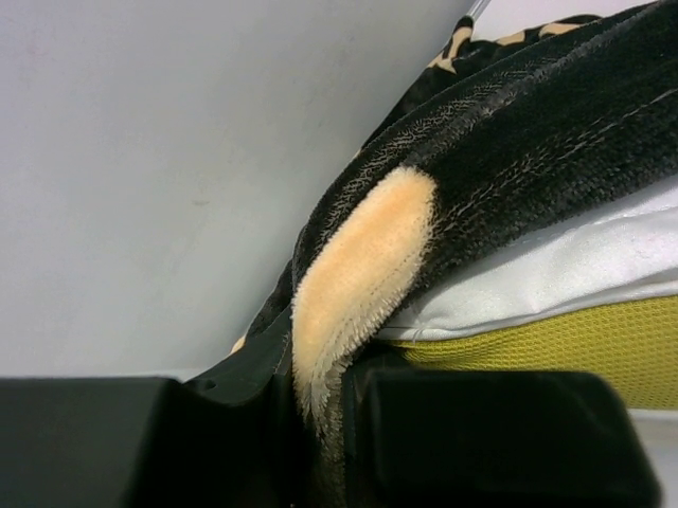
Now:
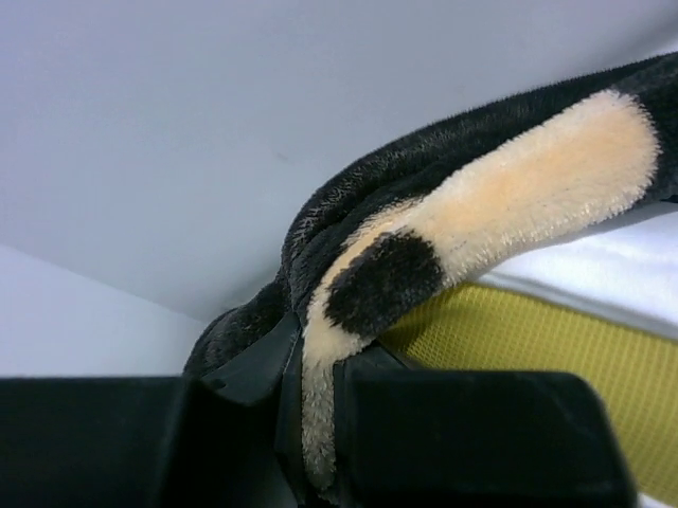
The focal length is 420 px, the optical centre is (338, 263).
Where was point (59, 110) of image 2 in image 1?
out of view
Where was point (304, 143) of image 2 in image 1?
[222, 191]
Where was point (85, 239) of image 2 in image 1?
[69, 355]
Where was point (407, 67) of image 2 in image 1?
[285, 77]
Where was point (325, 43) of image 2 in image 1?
[187, 98]
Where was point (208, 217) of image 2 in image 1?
[169, 291]
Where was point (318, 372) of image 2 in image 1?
moved
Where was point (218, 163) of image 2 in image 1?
[150, 244]
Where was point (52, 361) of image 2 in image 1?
hidden
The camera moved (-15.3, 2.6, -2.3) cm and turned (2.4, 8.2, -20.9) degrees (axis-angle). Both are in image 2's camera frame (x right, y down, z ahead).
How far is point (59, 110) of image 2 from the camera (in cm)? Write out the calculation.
Same point in image 1: out of view, so can't triangulate
Depth by eye ≈ 43.4 cm
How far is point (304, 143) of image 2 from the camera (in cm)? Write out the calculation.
Same point in image 1: (222, 191)
Lens distortion: small
Without the rotation = (222, 191) rotated by (-2.4, -8.2, 20.9) degrees = (189, 157)
Shift in x = 189 - 304 = -115 px
Pixels from centre = 189 - 338 = -149 px
Depth = (focal length × move right - pixels from centre × move ahead) / shift = (420 × (-15.3) - (-149) × (-2.3)) / (-115) = (-6426 - 342.7) / (-115) = -6768.7 / (-115) = 58.9 cm
